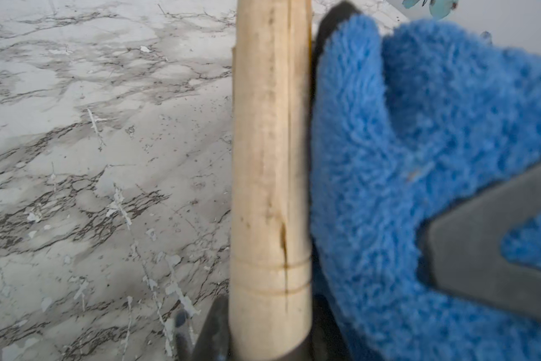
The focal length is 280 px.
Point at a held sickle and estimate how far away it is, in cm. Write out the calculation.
Location: (269, 154)
Opposite edges: (232, 144), (308, 144)
Apparent size = 308 - 232 = 76 px
Physical size ~ 1.8 cm
Depth = focal length * physical size / apparent size = 280 * 1.8 / 76 = 6.6 cm
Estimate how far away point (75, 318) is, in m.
0.174
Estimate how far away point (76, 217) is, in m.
0.207
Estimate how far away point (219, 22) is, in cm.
40.3
